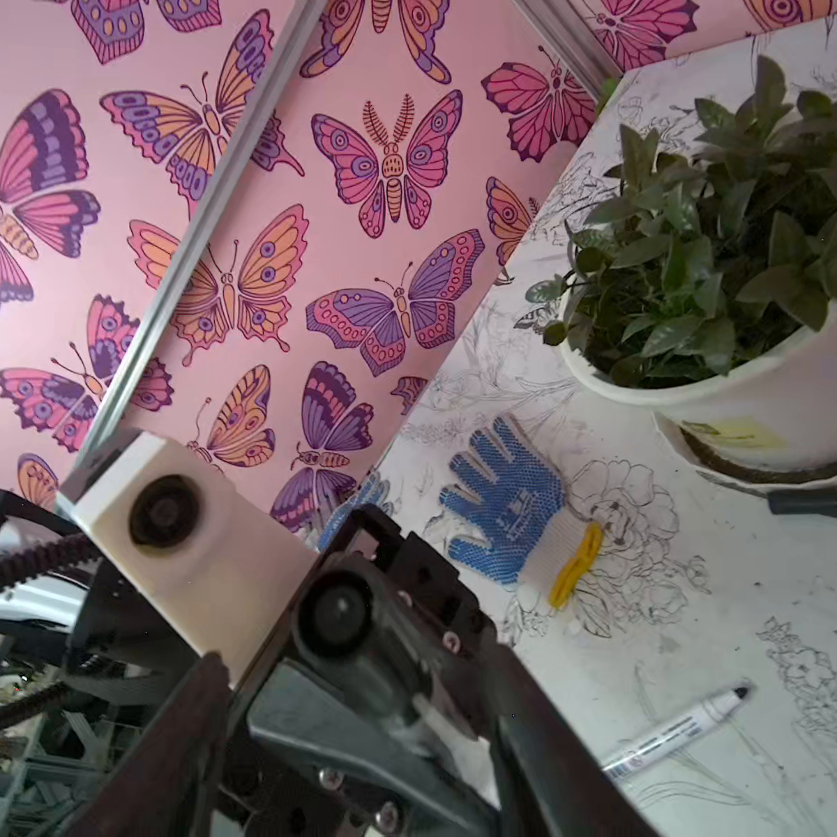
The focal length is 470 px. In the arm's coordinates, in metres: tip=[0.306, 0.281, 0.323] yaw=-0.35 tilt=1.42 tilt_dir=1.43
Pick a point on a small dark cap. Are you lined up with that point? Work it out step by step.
Small dark cap: pixel (806, 501)
Spot straight below the gripper: (442, 705)
Error right in the image ≈ 0.064 m
Error up in the image ≈ 0.139 m
Image right, in the arm's axes = (cos(yaw), sin(yaw)) = (cos(-0.35), sin(-0.35)) = (0.939, -0.343)
Image up, in the arm's axes = (-sin(yaw), cos(yaw)) = (0.343, 0.939)
Move = error right × image right + error up × image up = 0.064 × (0.939, -0.343) + 0.139 × (0.343, 0.939) = (0.108, 0.109) m
Target = tip + move = (0.306, 0.281) + (0.108, 0.109) = (0.414, 0.390) m
Length of the move = √(0.108² + 0.109²) = 0.153 m
Lined up (within 0.02 m)? 0.153 ≥ 0.02, so no
